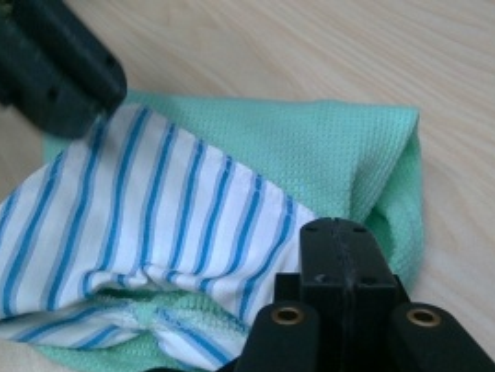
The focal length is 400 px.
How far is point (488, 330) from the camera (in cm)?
14.7
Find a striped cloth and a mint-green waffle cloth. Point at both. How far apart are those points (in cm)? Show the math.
Striped cloth: pixel (144, 216), depth ~ 15.2 cm
Mint-green waffle cloth: pixel (333, 150), depth ~ 15.4 cm
Difference across the image ~ 7.7 cm
Depth difference = 15.4 - 15.2 = 0.2 cm
Straight-line distance = sqrt(difference across the image**2 + depth difference**2) = sqrt(7.7**2 + 0.2**2) = 7.7 cm
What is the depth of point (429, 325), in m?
0.066
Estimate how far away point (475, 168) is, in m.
0.187
